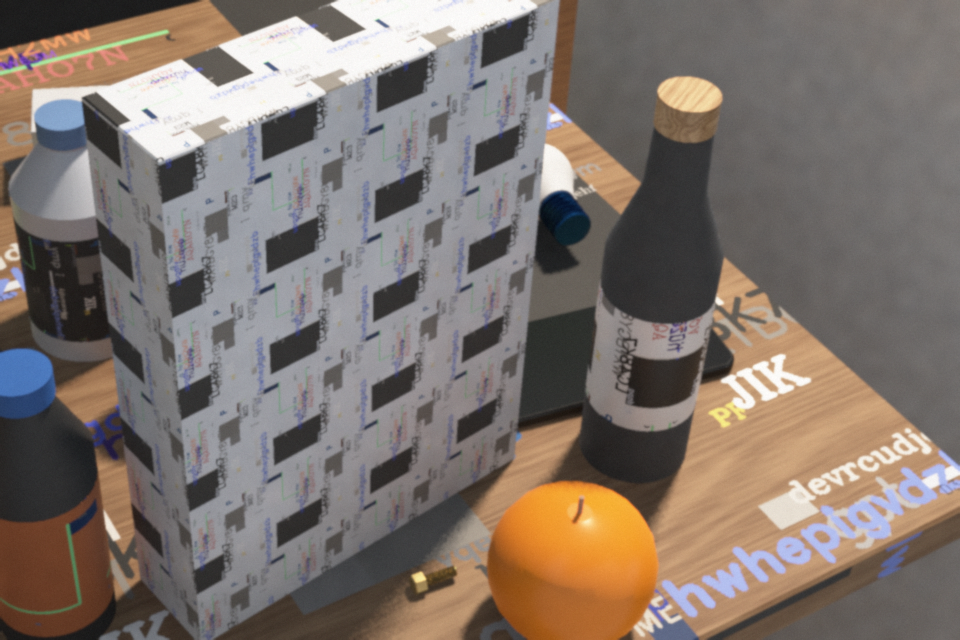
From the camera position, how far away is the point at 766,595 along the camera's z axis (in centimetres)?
83.6

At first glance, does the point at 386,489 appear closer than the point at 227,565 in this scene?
No

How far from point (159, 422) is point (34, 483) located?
6.0 centimetres

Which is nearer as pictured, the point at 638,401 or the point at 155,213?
the point at 155,213

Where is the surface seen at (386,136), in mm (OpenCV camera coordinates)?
(-39, -77, 684)

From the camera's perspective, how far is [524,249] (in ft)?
2.616

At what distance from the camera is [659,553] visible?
85.3cm

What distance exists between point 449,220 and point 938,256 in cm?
55.8

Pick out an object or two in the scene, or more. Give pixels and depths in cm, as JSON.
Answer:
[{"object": "bolt", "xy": [430, 579], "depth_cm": 82.3}]

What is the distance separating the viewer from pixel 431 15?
2.278 feet

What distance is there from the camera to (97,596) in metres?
0.775

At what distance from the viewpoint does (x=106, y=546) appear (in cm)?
77.2

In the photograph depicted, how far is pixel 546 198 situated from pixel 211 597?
0.368 meters

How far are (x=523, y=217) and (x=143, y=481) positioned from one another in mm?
217

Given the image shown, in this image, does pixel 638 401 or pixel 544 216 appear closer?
pixel 638 401

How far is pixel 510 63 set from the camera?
71.4 cm

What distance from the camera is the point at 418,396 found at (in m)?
0.803

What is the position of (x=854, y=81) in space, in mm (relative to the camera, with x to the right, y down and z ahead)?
(275, -175, 1200)
